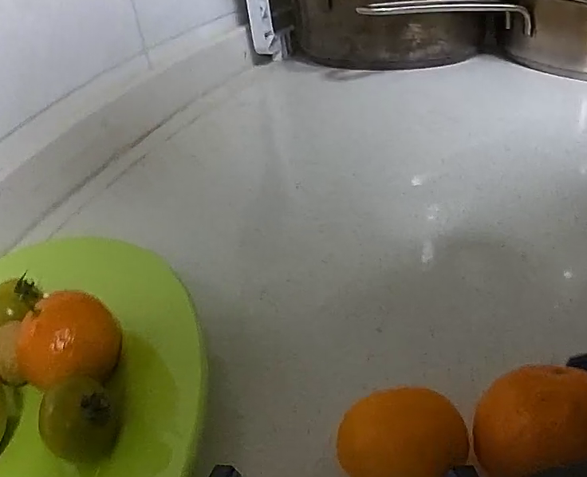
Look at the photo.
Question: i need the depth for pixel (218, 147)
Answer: Close to 34.4 cm.

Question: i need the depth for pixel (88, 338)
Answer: Close to 16.5 cm.

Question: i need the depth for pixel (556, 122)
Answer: Close to 31.6 cm.

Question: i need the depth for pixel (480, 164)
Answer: Close to 27.2 cm.

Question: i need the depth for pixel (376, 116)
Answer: Close to 34.4 cm.

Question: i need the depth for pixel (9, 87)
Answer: Close to 28.9 cm.

